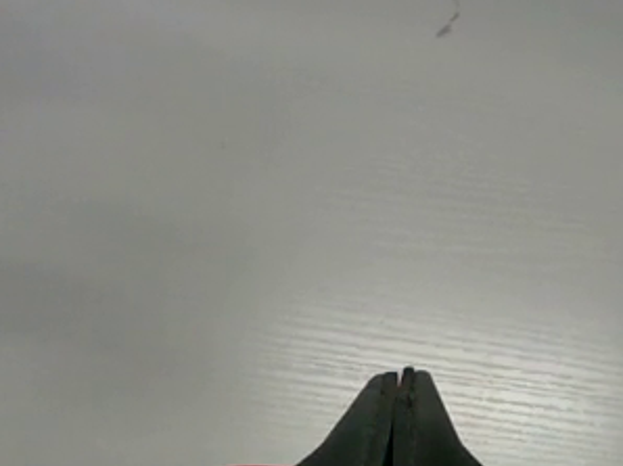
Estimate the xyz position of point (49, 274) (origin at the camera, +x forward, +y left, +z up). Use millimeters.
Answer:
(342, 102, -17)

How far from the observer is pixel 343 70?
389 mm

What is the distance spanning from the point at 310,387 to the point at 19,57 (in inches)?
7.54

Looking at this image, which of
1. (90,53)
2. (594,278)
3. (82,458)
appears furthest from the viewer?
(90,53)

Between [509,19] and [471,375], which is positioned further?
[509,19]

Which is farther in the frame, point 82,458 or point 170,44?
point 170,44

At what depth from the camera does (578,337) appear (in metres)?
0.342

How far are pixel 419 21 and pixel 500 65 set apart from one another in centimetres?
4.5

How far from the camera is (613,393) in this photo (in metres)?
0.333

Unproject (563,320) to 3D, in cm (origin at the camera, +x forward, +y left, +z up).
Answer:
(34.5, -10.9, -3.8)

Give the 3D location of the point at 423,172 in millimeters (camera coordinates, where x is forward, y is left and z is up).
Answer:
(370, -51, 27)

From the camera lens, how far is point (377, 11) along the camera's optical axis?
404 millimetres

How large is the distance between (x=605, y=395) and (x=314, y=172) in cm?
15.8

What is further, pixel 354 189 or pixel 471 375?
pixel 354 189

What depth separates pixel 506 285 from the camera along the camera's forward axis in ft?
1.151

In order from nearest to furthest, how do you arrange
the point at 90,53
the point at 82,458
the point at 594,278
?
the point at 82,458, the point at 594,278, the point at 90,53

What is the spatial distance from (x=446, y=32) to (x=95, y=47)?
16.1 centimetres

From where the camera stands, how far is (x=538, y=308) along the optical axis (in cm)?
34.7

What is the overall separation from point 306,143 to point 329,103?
0.077 feet

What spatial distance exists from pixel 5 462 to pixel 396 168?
0.195 metres

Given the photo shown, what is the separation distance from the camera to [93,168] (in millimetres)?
362

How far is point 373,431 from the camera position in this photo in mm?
111

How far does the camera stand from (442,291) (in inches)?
13.69
